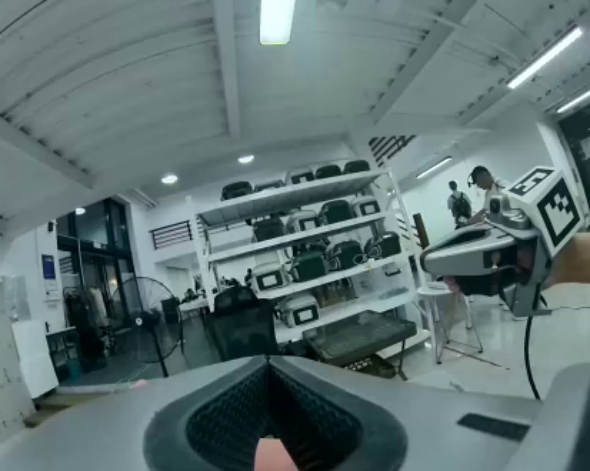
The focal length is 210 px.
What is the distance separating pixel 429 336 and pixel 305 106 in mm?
2793

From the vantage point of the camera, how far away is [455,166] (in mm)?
4522

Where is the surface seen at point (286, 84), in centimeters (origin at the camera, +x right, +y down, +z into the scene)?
(-5.2, -150.3, 192.7)

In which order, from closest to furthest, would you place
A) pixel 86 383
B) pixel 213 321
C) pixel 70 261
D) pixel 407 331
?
pixel 407 331
pixel 213 321
pixel 86 383
pixel 70 261

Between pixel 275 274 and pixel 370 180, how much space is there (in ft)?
4.61

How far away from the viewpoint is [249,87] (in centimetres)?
181.5

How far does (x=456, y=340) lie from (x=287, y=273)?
186.9cm

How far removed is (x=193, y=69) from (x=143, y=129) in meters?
0.84

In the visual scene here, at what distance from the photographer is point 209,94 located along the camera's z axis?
173.0 centimetres

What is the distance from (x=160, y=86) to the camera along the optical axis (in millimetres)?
1415

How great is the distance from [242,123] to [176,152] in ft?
2.79

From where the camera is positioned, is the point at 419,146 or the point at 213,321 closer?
the point at 213,321

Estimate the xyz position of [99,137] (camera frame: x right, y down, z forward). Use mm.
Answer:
(-1910, -1040, 1553)

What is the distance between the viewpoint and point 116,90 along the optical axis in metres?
1.23

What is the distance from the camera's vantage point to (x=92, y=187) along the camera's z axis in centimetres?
195.2

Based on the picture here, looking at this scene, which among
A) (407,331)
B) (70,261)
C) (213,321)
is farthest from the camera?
(70,261)

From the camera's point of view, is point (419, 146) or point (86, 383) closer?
point (86, 383)

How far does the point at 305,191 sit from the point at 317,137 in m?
1.07

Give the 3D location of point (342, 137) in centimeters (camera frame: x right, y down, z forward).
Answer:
(64.1, -130.3, 276.1)

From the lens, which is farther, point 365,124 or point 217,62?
point 365,124

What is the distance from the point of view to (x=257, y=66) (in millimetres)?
1611

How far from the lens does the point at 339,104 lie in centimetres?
245.0

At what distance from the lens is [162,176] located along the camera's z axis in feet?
7.41
